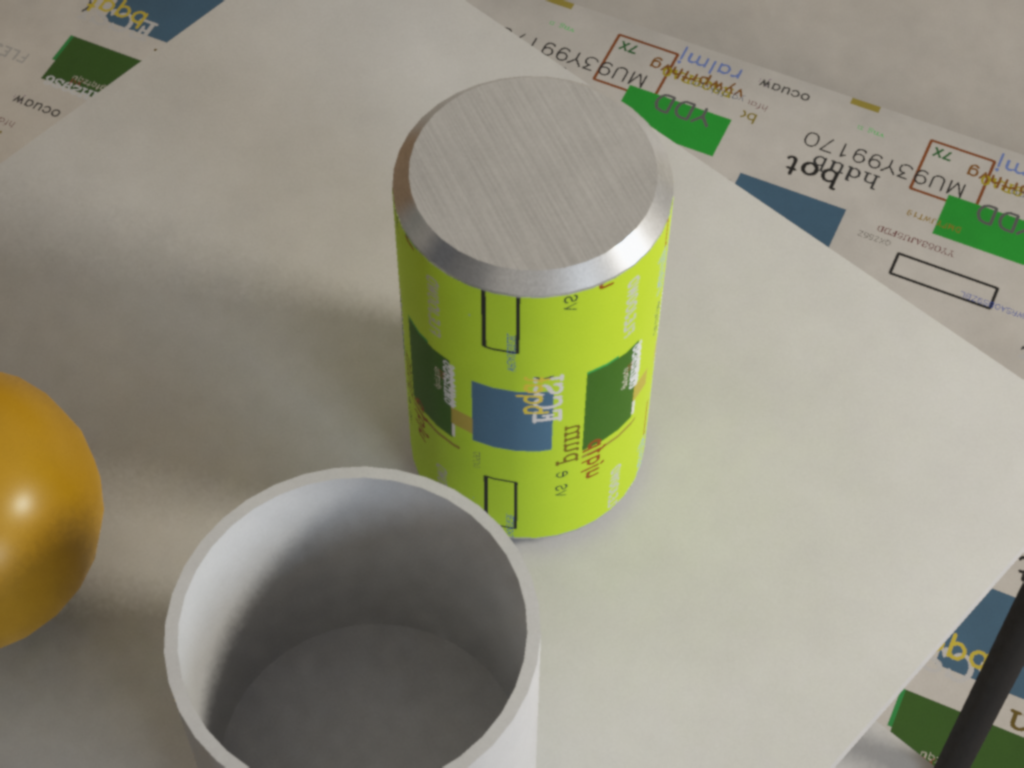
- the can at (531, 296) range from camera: 44 cm
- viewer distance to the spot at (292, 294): 58 cm
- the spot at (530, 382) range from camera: 47 cm
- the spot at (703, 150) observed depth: 128 cm
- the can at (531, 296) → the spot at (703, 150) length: 86 cm
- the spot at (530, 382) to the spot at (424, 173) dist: 6 cm
